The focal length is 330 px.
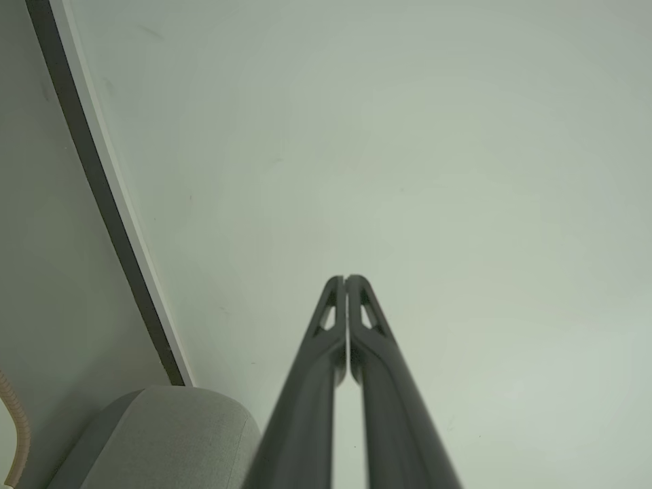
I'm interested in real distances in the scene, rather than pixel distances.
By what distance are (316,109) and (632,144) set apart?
0.578m

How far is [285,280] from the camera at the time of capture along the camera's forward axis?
75.7 cm

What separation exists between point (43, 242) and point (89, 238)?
10.7cm

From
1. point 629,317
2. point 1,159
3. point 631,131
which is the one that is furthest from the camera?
point 629,317

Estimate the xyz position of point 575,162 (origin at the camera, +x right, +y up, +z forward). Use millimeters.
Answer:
(467, 154, 595)

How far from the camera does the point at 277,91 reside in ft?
1.872

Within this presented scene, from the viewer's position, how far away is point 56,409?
1.887 feet

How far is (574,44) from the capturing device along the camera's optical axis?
0.508m

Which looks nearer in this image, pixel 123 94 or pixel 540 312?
pixel 123 94

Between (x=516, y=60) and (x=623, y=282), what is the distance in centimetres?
56.6

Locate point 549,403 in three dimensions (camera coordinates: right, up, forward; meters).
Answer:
(0.662, -0.470, 0.916)

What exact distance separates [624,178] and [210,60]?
30.81 inches

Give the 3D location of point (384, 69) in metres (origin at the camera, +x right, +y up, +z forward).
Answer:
(0.097, 0.286, 0.545)

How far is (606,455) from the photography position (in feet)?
3.395

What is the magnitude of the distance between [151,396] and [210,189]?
0.433 m

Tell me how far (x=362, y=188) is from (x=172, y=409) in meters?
0.563

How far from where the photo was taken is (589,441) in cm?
99.9

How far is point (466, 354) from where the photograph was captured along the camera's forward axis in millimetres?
841

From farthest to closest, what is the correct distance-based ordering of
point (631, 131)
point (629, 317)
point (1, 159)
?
point (629, 317) > point (631, 131) > point (1, 159)

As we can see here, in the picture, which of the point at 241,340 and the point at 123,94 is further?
the point at 241,340

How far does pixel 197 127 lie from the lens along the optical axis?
0.606 metres

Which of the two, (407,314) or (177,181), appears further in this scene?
(407,314)

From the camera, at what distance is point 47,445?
0.548m
